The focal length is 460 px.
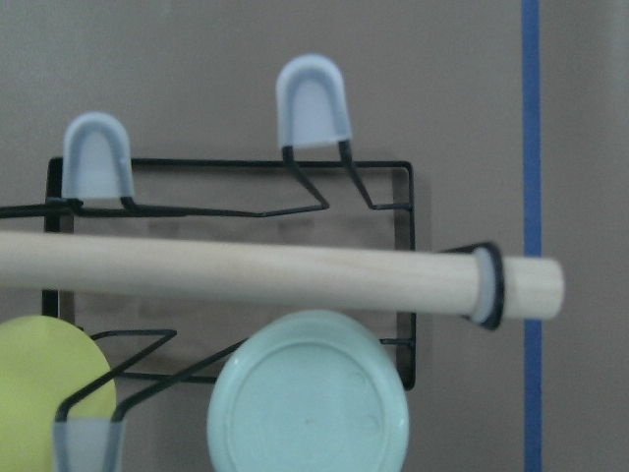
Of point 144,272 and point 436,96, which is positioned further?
point 436,96

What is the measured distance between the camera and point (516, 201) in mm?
279

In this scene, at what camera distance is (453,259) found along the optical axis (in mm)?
111

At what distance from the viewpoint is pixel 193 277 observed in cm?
11.2

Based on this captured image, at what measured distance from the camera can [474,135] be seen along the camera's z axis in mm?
283

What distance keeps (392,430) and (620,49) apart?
0.924 feet

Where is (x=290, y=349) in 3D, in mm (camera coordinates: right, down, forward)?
(-7, 32, 132)

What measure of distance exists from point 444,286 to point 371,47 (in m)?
0.227

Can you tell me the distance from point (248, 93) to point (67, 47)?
5.13 inches

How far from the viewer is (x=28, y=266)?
0.117 m

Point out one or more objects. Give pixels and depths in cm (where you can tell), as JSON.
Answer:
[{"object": "wooden dowel", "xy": [255, 270], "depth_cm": 11.1}, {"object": "black wire rack", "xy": [410, 237]}, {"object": "yellow-green cup", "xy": [39, 378]}]

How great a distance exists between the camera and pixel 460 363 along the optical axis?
0.275 metres

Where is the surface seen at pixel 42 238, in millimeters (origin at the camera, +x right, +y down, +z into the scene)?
(-72, 0, 120)

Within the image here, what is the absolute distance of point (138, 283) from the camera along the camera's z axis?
115 millimetres

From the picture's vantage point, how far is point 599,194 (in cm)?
27.5

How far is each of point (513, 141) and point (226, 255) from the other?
0.757 feet

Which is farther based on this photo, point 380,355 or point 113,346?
point 113,346
